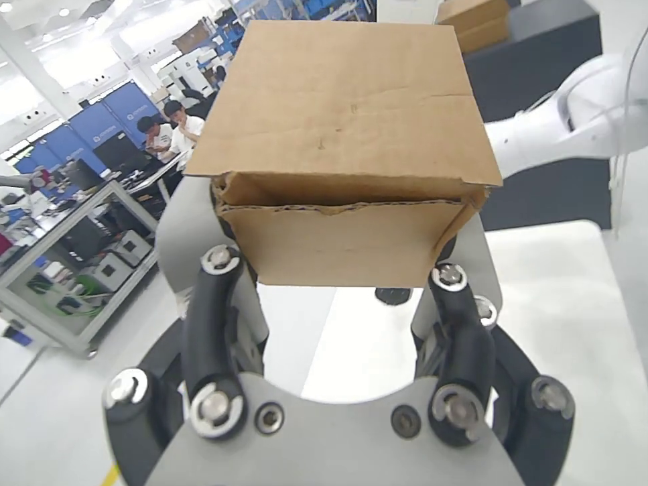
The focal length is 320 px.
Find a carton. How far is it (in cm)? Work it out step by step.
Location: (340, 160)
Edges: (194, 151), (494, 157)
Span in the image = √((494 - 194)² + (157 - 151)²) = 300 px
Actual span ≈ 8.3 cm
Distance = focal length × actual span / span in the image = 320 × 8.3 / 300 = 8.9 cm
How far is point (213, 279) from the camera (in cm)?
8.2
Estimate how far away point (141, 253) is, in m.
3.019
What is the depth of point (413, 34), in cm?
11.5
